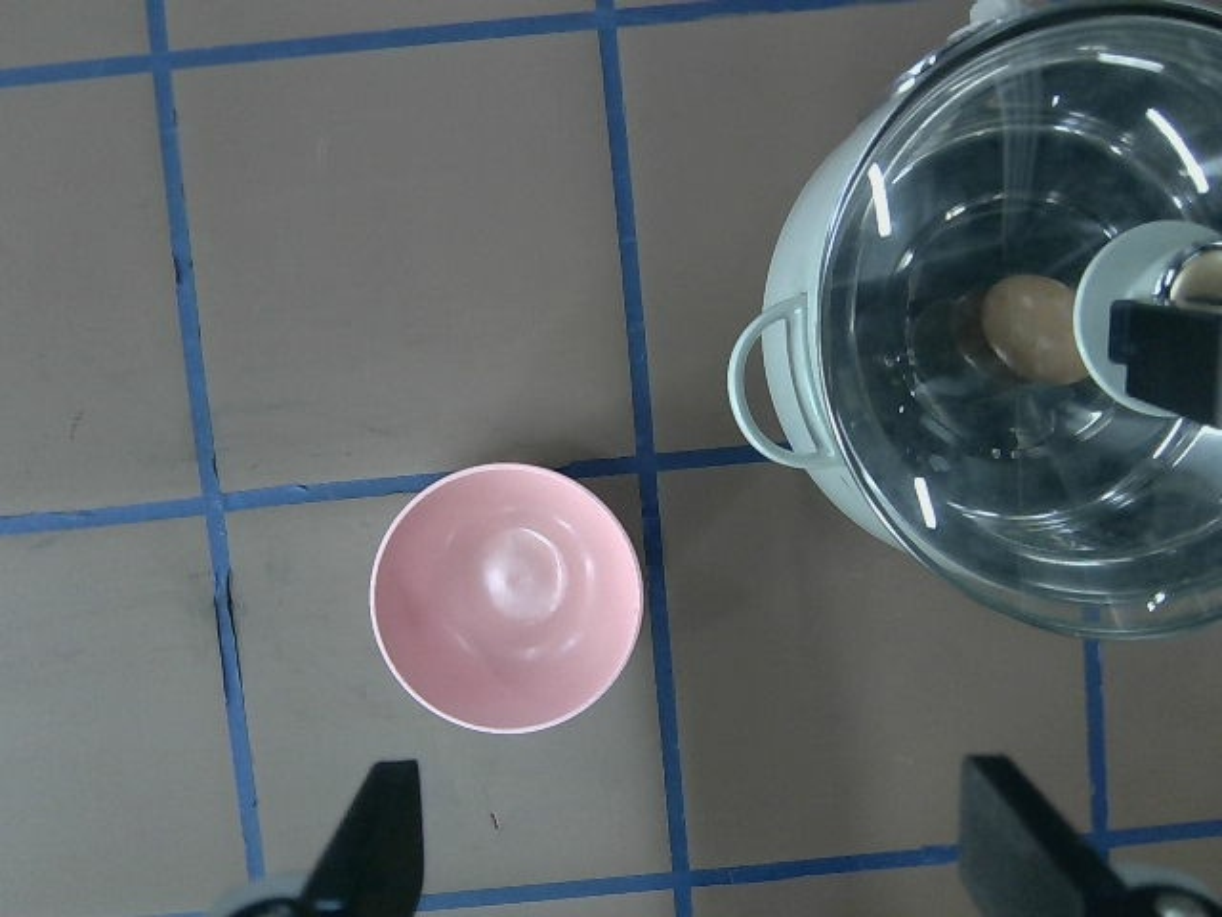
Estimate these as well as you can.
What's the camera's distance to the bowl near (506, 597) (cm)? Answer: Its depth is about 47.9 centimetres.
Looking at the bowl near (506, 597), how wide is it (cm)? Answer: It measures about 13.3 centimetres.
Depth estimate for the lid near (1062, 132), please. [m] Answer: Its depth is about 0.401 metres.
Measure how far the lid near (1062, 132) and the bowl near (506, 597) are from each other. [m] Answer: Somewhere around 0.354 metres.
